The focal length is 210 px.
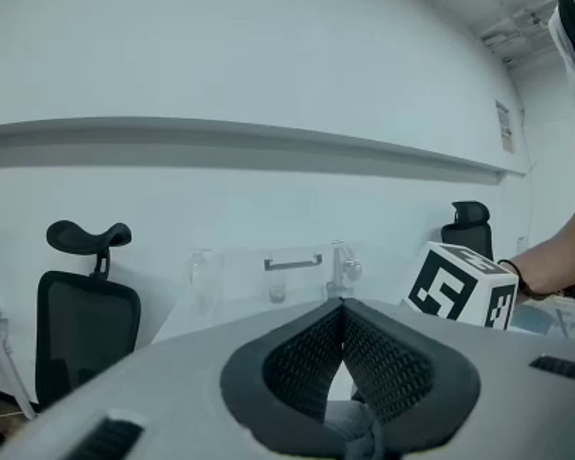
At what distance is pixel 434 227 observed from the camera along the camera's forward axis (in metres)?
1.226

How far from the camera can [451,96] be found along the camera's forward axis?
101.0 centimetres

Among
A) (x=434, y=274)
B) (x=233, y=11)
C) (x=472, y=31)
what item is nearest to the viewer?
(x=434, y=274)

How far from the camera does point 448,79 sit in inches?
39.17

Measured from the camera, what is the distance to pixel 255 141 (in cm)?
93.1

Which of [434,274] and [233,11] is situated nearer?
[434,274]

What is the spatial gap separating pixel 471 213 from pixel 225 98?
146.7cm

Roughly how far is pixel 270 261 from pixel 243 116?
55.5 centimetres

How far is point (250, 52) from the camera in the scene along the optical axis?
735mm

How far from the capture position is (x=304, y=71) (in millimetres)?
796

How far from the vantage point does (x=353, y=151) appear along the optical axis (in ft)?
3.420

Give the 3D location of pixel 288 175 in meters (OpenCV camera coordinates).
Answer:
(0.002, -0.252, 0.982)

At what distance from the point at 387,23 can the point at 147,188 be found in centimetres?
159.5

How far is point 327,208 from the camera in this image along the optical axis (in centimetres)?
103.9

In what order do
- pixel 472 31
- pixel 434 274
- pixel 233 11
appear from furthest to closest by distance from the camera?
pixel 472 31 > pixel 233 11 > pixel 434 274

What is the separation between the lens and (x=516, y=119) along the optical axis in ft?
4.140

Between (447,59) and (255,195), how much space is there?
1.672 m

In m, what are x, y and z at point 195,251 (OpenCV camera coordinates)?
(-0.391, 0.097, 0.921)

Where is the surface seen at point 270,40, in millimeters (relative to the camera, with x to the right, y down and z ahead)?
(-116, -824, 743)

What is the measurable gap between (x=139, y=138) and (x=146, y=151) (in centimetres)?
6.7

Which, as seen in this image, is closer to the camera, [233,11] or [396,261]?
[233,11]

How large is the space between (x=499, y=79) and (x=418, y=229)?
198.1 centimetres

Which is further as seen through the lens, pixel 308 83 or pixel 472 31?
pixel 472 31
